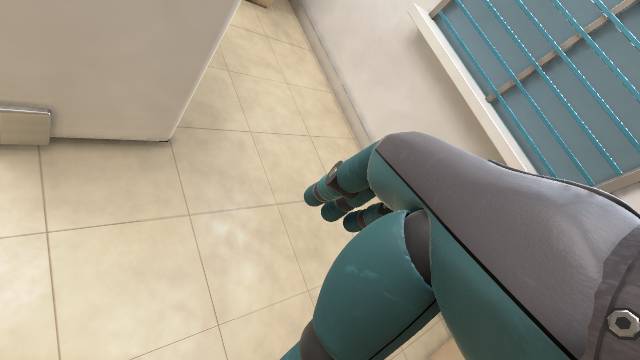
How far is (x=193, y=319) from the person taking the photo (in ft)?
3.73

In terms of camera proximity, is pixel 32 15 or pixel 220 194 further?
pixel 220 194

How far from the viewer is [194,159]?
1.47 metres

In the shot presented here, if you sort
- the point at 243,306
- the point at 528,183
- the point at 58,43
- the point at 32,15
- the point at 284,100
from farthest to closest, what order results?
the point at 284,100 → the point at 243,306 → the point at 58,43 → the point at 32,15 → the point at 528,183

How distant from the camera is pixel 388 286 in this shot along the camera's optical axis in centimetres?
7.9

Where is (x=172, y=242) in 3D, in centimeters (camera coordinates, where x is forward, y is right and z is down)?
(122.4, -56.8, 24.1)

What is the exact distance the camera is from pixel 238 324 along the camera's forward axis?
4.006 ft

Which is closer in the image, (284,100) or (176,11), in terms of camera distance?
(176,11)

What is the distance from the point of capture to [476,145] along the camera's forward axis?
5.995ft

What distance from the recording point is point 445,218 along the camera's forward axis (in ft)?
0.24

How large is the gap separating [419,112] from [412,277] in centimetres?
213.9

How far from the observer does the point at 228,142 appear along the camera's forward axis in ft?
5.39

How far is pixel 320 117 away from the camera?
2.28 metres

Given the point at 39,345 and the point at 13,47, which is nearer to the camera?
the point at 13,47

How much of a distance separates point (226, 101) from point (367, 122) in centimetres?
105.7

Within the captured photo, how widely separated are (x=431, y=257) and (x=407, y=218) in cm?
1.5

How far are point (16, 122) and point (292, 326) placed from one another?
120.8cm

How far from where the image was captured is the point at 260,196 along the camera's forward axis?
62.77 inches

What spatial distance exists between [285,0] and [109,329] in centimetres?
284.6

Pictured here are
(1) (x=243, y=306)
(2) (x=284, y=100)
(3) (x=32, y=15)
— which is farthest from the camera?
(2) (x=284, y=100)

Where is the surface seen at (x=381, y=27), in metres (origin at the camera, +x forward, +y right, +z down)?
(2.246, 0.435, -1.078)

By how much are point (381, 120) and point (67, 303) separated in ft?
6.43

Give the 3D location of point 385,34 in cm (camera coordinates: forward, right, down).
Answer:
(222.5, 45.9, -101.9)
